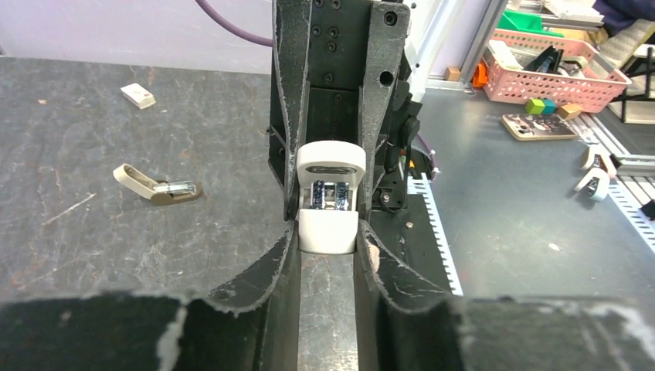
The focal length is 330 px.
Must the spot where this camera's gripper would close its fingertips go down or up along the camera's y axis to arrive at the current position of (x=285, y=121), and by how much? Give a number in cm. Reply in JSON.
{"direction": "up", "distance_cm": 5.1}

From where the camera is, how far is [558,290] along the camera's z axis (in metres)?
0.449

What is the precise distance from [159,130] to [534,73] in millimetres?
743

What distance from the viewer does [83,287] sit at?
38.1 centimetres

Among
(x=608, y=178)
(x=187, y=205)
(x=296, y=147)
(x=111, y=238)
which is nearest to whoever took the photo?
(x=296, y=147)

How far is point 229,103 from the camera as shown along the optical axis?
0.637 meters

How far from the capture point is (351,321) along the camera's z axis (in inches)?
15.42

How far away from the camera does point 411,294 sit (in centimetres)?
7.2

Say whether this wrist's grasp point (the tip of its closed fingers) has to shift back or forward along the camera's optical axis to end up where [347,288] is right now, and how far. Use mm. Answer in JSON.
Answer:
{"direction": "forward", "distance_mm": 269}

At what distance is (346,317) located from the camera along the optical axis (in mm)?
395

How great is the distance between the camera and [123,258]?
1.343 feet

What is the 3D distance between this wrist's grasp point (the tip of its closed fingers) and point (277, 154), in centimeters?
8.1

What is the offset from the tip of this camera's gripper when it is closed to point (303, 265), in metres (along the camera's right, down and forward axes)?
(-0.035, 0.084, 0.284)

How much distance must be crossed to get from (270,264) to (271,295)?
0.024 m

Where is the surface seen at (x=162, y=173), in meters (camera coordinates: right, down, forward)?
(-0.258, -0.020, 0.504)

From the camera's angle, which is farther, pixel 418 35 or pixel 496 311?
pixel 418 35

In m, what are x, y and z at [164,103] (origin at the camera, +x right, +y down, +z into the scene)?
(-0.310, -0.153, 0.614)

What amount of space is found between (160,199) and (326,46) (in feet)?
1.205

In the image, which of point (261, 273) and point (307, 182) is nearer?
point (261, 273)

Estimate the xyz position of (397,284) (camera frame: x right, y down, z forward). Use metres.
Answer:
(0.015, 0.023, 0.079)

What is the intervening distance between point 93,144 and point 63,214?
0.139 metres

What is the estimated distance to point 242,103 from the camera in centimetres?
64.2

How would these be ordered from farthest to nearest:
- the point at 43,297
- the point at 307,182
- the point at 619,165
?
the point at 619,165 > the point at 43,297 > the point at 307,182

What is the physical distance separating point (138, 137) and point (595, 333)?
0.628m

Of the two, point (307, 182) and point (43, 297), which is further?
point (43, 297)

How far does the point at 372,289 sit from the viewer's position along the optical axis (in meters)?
0.078

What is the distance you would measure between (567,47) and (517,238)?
0.624 meters
